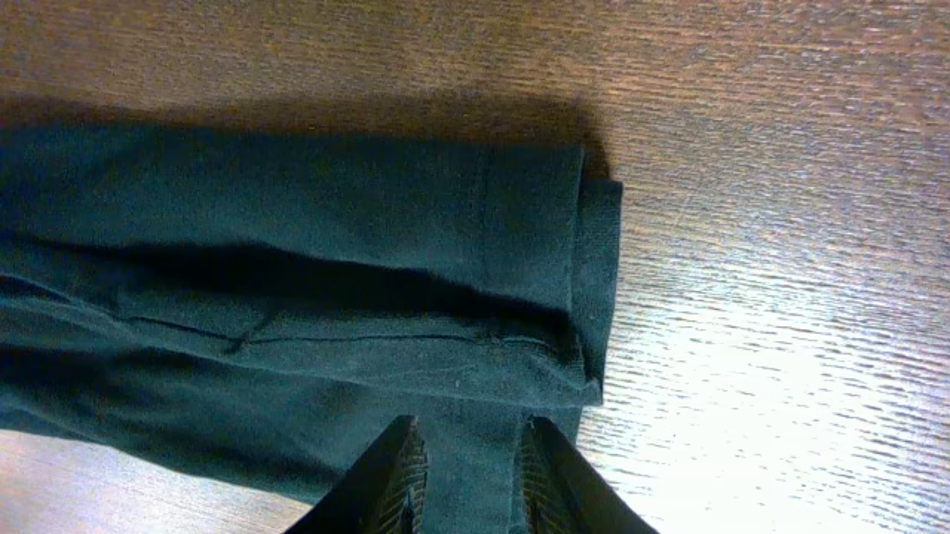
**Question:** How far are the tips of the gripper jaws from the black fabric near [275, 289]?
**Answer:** about 0.087 m

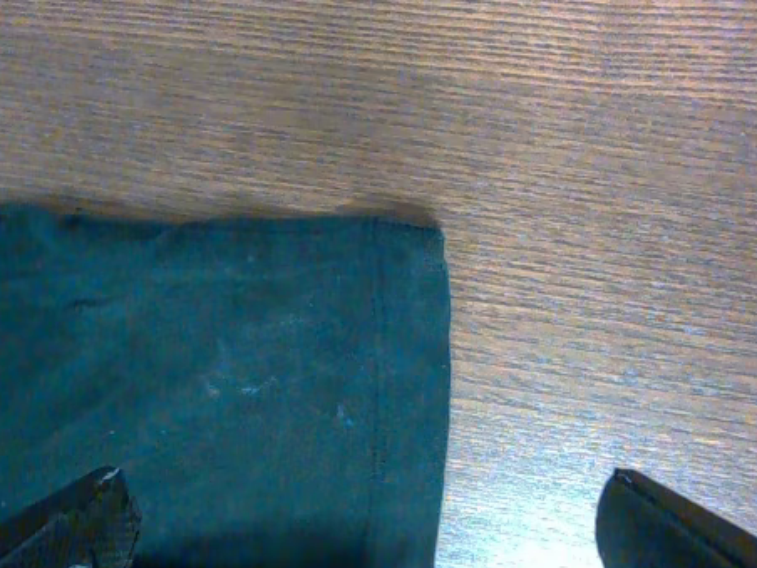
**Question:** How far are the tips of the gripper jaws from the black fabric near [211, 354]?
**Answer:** about 0.104 m

